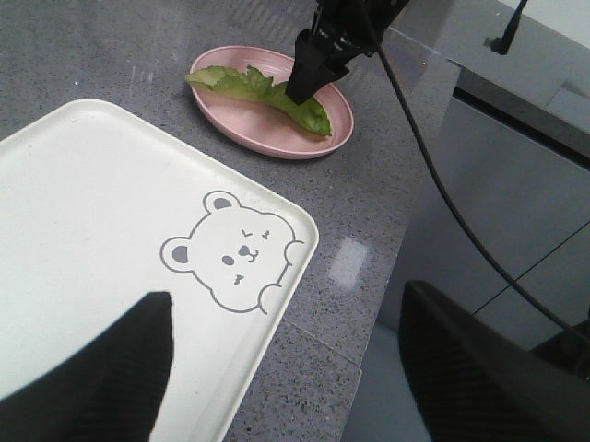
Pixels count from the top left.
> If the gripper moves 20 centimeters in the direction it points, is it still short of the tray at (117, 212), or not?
Yes
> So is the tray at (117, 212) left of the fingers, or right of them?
Left, judging by the image.
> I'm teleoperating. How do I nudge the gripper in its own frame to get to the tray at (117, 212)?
Go 13.1 centimeters to the left, 7.4 centimeters down and 24.9 centimeters forward.
